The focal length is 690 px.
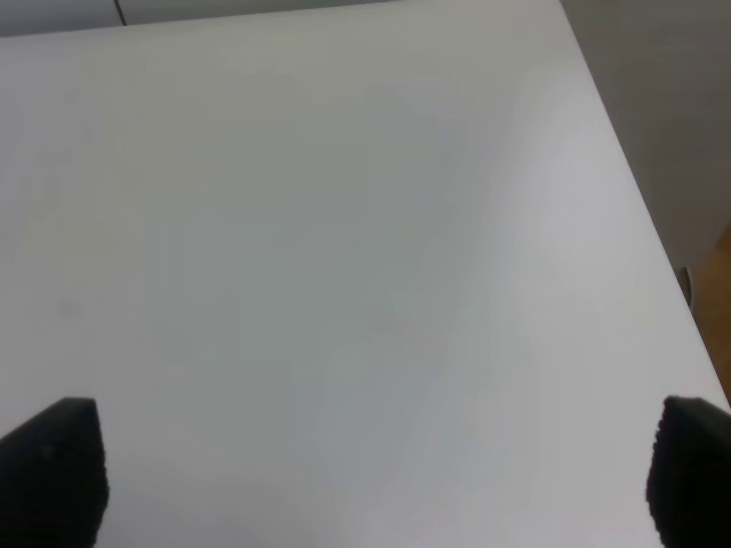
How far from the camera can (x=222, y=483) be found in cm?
36.1

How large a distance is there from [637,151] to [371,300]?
2.391 ft

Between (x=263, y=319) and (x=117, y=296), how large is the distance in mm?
94

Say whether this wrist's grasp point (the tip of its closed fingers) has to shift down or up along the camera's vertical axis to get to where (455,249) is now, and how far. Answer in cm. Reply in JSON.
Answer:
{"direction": "up", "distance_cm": 4.7}

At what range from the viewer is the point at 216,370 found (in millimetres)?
403

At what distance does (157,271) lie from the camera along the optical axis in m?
0.450

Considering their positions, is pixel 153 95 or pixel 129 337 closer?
pixel 129 337

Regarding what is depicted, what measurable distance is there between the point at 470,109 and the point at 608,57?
0.416 meters

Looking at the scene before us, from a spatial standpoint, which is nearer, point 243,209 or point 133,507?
point 133,507

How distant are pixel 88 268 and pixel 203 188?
0.318 feet

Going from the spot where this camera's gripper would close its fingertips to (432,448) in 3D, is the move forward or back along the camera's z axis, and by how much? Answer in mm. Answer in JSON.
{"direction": "forward", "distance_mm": 252}

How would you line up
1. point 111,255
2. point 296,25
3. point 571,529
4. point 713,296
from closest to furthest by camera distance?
point 571,529 < point 111,255 < point 296,25 < point 713,296

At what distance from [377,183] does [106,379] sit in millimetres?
223

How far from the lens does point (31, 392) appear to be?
0.396m

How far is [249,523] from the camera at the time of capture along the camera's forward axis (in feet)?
1.142

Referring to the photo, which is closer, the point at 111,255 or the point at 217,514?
the point at 217,514

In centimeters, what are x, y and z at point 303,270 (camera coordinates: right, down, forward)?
(-4.2, -0.3, 45.0)

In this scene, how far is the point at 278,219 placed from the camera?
478 millimetres

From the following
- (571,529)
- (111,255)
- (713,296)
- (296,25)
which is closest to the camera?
(571,529)

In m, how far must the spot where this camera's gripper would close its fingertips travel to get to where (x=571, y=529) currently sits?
0.263

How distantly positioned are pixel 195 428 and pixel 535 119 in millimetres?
344

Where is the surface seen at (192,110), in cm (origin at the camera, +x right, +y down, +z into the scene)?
(-13.9, -13.0, 55.3)

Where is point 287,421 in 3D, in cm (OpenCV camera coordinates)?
(-4.4, 8.1, 38.3)

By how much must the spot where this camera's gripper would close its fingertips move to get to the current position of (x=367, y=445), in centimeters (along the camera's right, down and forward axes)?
(-0.3, 6.2, 25.3)

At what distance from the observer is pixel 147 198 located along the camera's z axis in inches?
19.37

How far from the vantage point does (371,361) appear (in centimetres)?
40.6

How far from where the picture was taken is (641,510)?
11.6 cm
